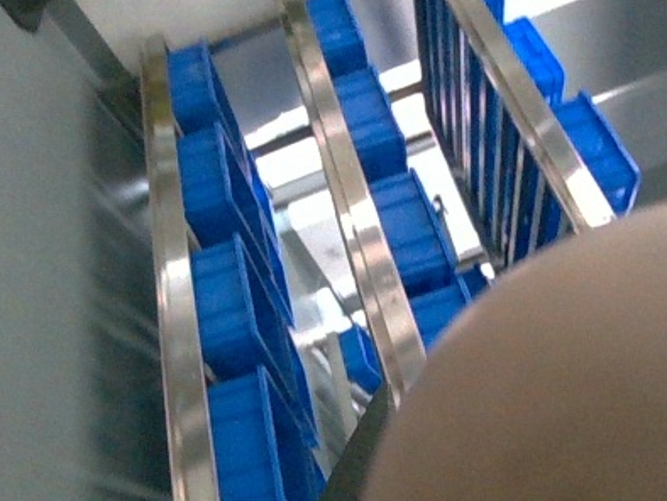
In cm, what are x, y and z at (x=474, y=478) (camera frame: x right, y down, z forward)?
(1.4, 2.2, 6.5)

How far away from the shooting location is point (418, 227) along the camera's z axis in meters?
1.747

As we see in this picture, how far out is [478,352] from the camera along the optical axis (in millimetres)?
73

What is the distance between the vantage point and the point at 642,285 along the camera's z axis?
0.066 meters

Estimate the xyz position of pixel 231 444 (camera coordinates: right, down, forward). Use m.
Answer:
(-0.234, 0.451, 1.586)

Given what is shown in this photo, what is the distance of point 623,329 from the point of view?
0.064 metres

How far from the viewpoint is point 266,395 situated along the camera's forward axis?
1.635 meters

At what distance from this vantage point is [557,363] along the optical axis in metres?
0.065

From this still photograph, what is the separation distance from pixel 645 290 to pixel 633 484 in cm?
2.0

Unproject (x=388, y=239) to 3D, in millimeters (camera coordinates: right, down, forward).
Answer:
(143, -25, 1746)

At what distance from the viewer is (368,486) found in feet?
0.271

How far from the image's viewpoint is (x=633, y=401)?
0.059 m

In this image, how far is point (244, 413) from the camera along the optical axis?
5.311 feet
